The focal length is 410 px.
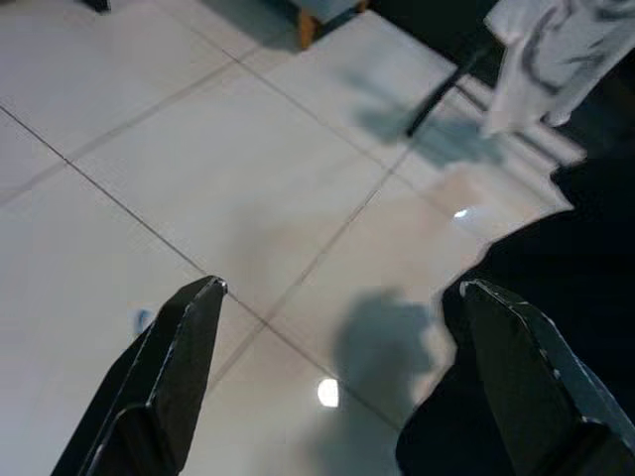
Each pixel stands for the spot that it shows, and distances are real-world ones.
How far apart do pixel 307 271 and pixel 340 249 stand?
3.87 inches

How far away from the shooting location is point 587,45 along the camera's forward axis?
2.885 feet

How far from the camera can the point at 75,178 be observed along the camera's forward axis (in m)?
0.798

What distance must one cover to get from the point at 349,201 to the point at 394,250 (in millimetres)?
157

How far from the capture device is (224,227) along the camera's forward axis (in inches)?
32.51

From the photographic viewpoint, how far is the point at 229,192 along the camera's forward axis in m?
0.873

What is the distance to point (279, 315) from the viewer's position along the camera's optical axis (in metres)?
0.772

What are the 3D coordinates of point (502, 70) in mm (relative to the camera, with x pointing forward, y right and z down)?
(939, 429, -389)

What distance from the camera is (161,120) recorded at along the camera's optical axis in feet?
3.057

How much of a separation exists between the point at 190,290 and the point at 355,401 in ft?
2.341

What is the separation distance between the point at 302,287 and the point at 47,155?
0.577 meters

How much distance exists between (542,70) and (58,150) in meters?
1.087

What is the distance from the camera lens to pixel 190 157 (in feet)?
2.944

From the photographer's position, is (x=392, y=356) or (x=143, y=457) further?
(x=392, y=356)

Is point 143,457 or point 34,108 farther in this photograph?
point 34,108

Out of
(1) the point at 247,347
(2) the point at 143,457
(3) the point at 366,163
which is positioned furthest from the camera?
(3) the point at 366,163

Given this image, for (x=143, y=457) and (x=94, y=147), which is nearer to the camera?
(x=143, y=457)

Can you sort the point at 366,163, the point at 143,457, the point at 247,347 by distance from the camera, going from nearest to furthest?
1. the point at 143,457
2. the point at 247,347
3. the point at 366,163

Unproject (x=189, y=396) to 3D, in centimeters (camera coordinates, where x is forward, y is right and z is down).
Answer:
(8.3, -2.7, 3.3)

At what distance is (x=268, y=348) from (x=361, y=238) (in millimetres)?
329

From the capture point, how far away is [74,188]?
786mm

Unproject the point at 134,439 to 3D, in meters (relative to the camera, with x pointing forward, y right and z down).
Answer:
(0.067, -0.031, 0.034)

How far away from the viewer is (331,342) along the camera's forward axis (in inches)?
30.71
